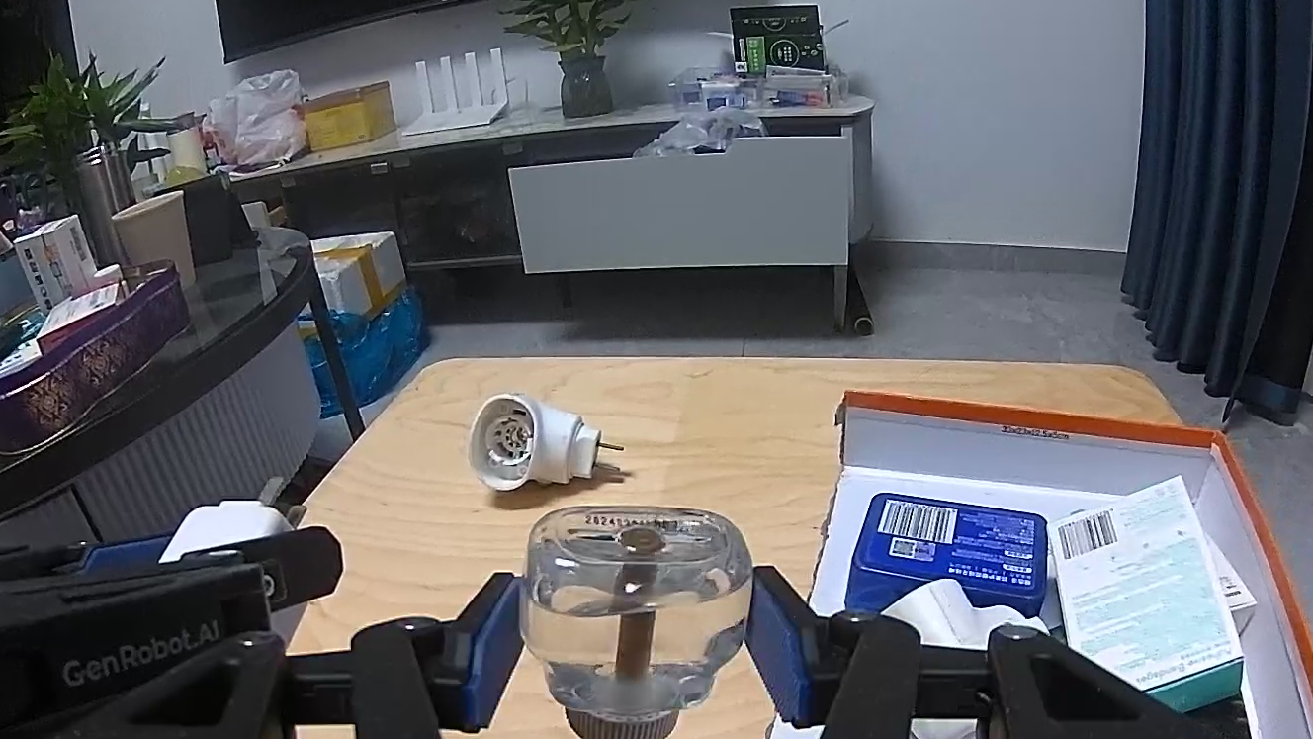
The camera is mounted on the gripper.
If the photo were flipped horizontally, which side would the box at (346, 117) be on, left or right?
right
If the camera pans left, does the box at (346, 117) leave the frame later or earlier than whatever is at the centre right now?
later
